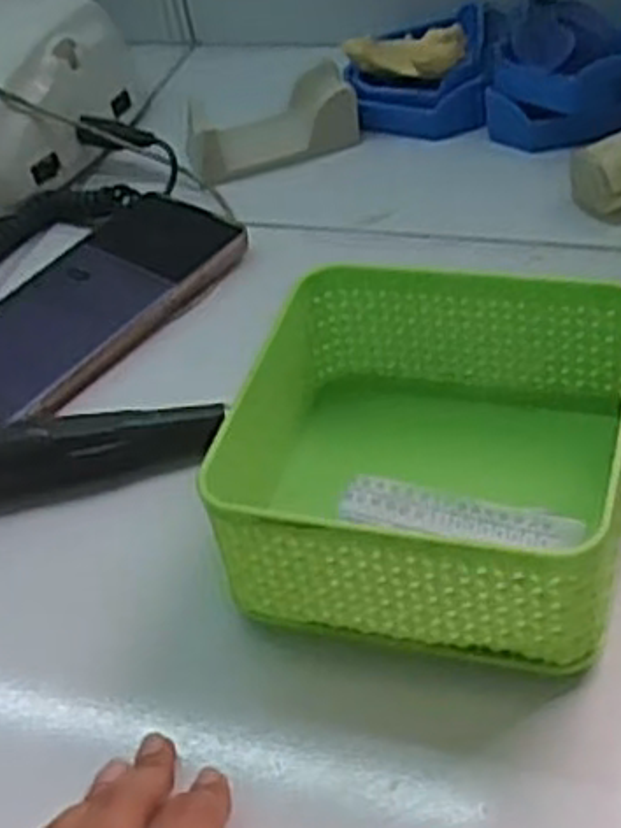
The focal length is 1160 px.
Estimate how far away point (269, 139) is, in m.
0.613
